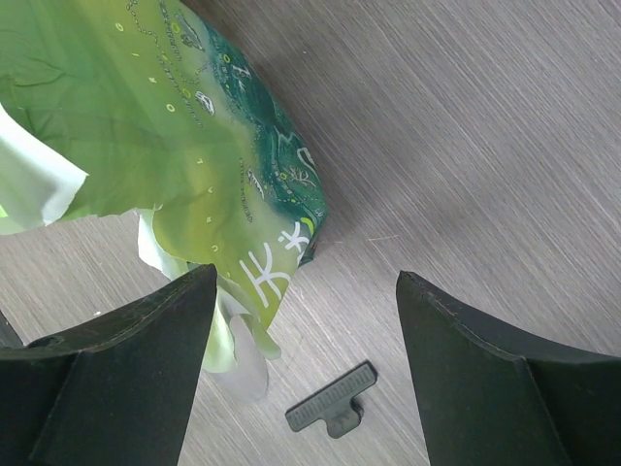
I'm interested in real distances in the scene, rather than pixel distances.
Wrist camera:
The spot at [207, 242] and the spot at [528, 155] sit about 0.30 meters from each other.
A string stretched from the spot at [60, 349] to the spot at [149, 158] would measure 0.09 meters.
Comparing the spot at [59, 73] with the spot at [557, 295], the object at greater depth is the spot at [557, 295].
